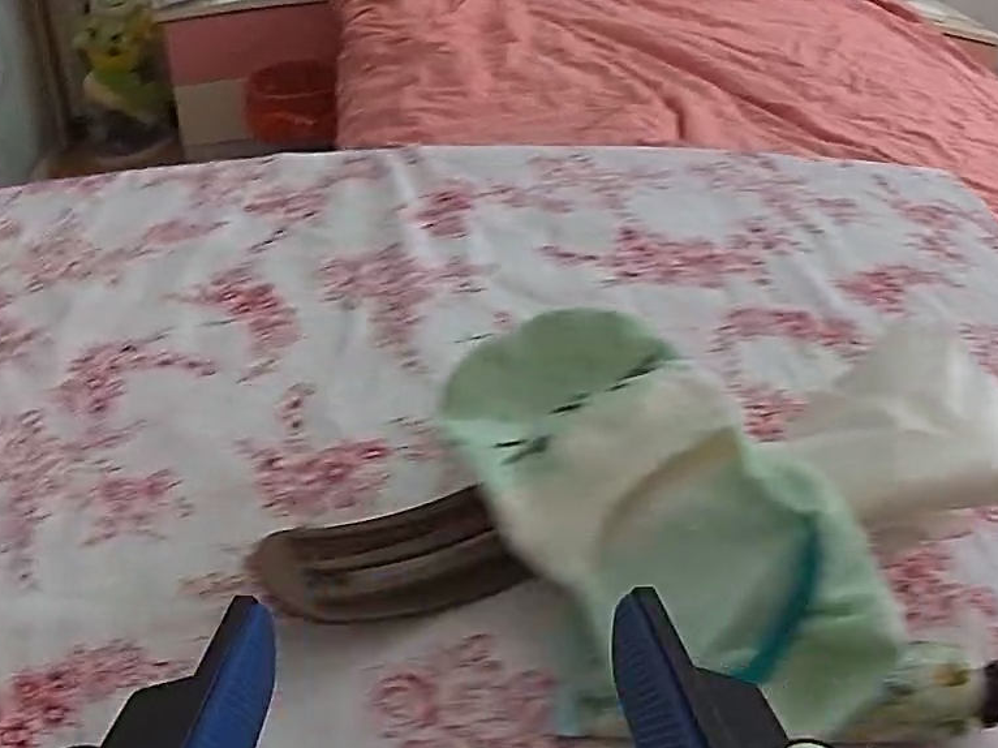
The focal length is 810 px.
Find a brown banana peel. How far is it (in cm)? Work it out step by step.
Pixel: (386, 561)
Endpoints: (375, 516), (400, 620)
Span in pixels = √((400 − 375)² + (620 − 516)²) = 107 px
True span ≈ 2.7 cm
Distance from the camera = focal length × true span ÷ span in pixels = 810 × 2.7 ÷ 107 = 20.4 cm
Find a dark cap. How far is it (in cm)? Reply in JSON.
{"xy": [997, 692], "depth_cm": 15.5}
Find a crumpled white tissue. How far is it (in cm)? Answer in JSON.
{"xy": [920, 424], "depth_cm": 18.2}
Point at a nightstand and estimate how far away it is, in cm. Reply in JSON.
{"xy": [242, 46], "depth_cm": 171.1}
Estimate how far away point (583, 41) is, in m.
1.357
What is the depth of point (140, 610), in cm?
19.9
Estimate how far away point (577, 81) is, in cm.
114.1
